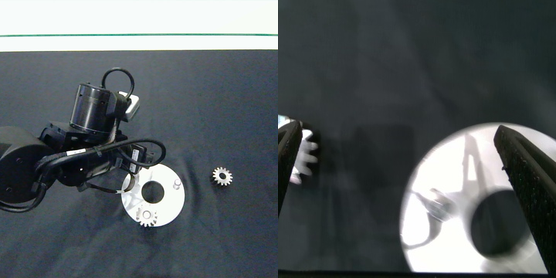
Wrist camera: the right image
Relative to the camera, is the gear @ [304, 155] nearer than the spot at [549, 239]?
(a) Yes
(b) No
(b) No

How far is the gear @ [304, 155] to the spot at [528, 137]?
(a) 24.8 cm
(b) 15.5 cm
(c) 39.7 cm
(b) 15.5 cm

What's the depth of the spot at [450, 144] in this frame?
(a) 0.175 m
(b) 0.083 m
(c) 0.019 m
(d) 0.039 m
(a) 0.175 m

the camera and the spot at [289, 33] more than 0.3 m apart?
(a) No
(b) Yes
(a) No

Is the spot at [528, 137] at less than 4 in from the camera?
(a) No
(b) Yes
(a) No

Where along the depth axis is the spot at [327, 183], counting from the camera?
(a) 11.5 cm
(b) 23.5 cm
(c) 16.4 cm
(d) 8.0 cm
(c) 16.4 cm

